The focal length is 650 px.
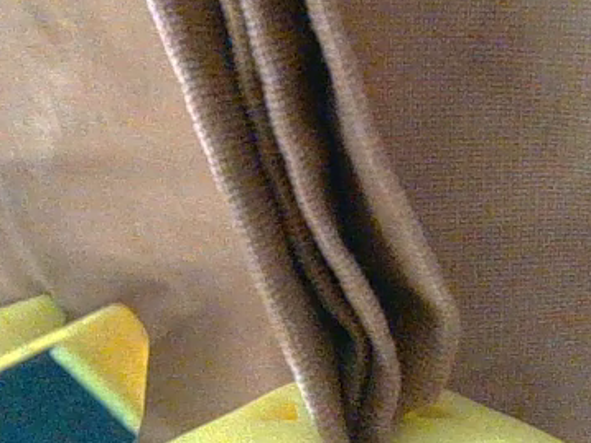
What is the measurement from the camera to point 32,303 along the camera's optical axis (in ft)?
0.954

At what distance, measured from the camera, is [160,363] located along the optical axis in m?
0.266

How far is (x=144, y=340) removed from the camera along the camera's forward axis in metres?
0.219

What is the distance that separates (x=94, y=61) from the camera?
0.688ft

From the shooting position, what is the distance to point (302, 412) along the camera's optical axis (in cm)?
8.4

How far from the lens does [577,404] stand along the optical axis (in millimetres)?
170

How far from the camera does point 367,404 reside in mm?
81

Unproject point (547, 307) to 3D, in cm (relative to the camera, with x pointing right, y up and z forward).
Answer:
(6.5, -2.2, 16.4)

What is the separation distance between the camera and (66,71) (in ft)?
0.711

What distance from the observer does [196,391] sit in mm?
264
